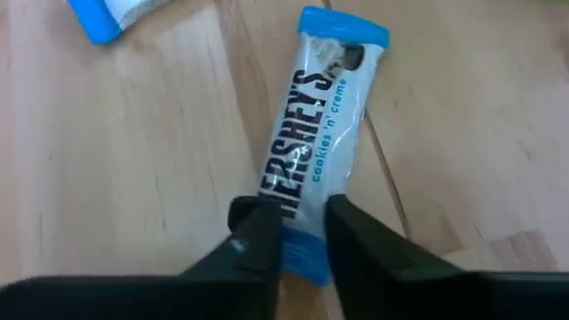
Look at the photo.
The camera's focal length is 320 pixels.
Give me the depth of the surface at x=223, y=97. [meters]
Roughly 0.111 m from the viewpoint.
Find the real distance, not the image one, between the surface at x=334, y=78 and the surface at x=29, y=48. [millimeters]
I'd say 114 mm.
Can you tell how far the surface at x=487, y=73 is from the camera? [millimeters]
112 mm.
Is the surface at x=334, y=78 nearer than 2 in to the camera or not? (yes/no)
No.
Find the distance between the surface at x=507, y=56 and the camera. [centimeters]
Depth: 11.3 cm.
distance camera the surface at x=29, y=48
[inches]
About 4.6 in.
